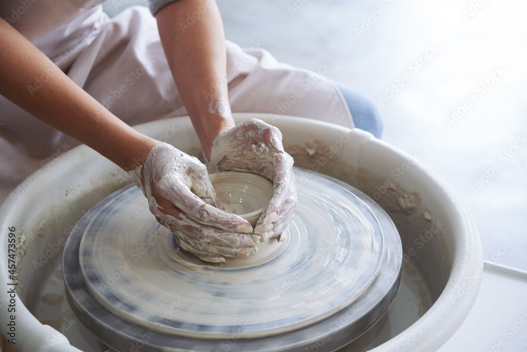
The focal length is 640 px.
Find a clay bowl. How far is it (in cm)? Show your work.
Position in the image: (242, 193)
Edges: (208, 175), (265, 205)
Size in the image = √((265 − 208)² + (205 − 175)²) = 64 px
Real size ≈ 8.0 cm
Depth = focal length × real size / size in the image = 640 × 8.0 / 64 = 80.0 cm
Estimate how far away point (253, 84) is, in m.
1.001
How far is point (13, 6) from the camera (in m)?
0.864
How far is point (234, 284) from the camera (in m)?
0.714
